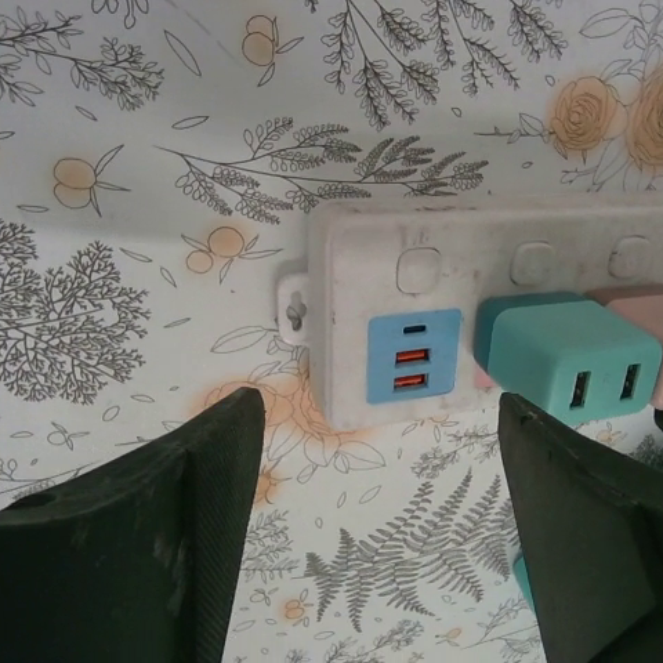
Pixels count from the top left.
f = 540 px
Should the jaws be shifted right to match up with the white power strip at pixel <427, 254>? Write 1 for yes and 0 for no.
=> 1
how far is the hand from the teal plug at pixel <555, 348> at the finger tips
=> 5.2 cm.
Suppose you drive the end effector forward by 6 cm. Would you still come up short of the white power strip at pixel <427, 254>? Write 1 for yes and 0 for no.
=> 0
